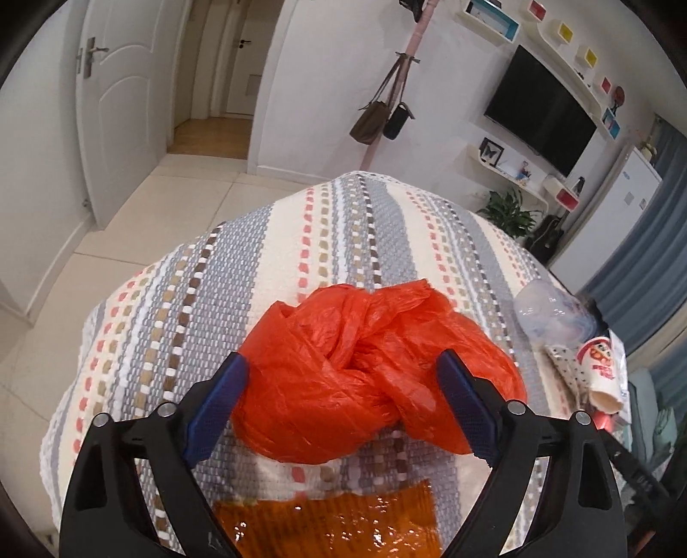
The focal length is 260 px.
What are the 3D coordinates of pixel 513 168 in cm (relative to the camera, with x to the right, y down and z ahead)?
(129.6, -88.6, 156.9)

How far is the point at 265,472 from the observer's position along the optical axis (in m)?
0.09

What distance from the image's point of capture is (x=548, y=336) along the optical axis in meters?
0.18

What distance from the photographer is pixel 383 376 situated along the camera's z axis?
10.2 cm

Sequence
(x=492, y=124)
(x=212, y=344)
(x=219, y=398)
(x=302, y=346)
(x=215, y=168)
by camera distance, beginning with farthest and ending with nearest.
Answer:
(x=215, y=168) > (x=492, y=124) > (x=212, y=344) > (x=302, y=346) > (x=219, y=398)

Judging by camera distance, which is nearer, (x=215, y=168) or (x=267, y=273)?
(x=267, y=273)

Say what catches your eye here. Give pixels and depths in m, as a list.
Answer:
- knotted orange bag (365, 378): 0.103 m

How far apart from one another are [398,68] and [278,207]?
1.32m

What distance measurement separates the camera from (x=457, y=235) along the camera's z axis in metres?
0.26

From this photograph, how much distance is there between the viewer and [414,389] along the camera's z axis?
0.329ft

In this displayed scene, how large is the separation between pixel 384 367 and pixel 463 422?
40 mm

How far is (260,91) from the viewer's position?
3.849 feet

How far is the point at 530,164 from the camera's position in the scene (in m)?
1.53

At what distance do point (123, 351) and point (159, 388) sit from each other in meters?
0.03

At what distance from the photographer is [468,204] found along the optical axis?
183.0cm

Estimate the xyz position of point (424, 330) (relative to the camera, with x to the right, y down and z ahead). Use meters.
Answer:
(0.038, 0.022, 0.120)

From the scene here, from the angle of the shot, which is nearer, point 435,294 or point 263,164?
point 435,294
